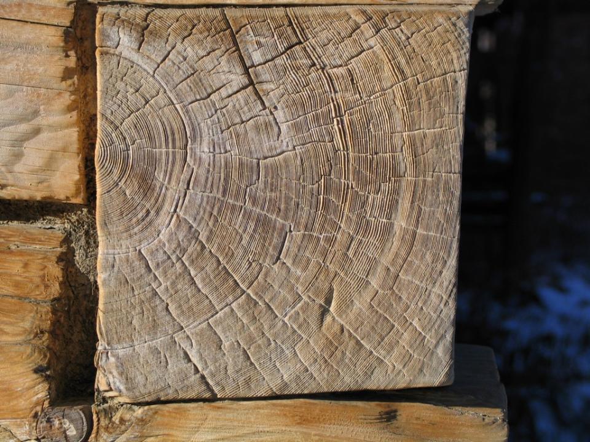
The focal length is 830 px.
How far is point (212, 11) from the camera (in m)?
0.38
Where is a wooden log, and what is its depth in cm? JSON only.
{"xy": [278, 199], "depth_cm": 37.6}
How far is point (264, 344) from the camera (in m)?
0.39
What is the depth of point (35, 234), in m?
0.40
